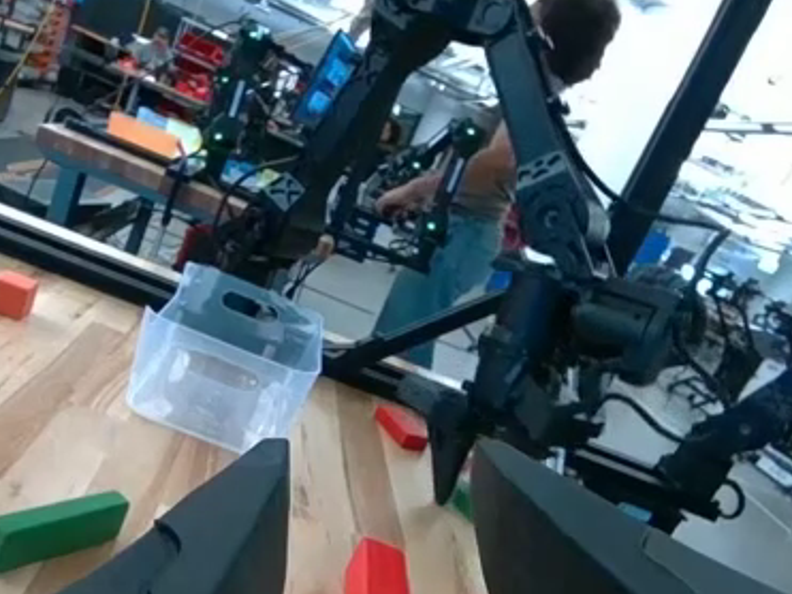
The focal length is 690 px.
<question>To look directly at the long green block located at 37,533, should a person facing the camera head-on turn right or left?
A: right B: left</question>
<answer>A: right</answer>
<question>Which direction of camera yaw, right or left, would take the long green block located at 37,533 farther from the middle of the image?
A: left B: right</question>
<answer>B: right</answer>
